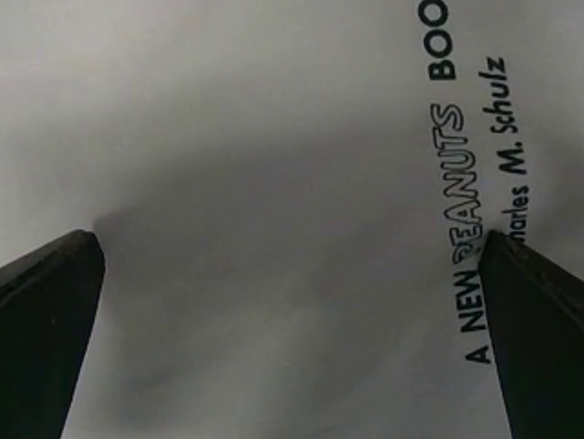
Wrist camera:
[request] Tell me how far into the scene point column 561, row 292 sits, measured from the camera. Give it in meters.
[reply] Looks like 0.109 m.
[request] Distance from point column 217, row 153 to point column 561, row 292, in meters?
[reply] Estimated: 0.071 m.
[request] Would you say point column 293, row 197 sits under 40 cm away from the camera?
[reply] yes
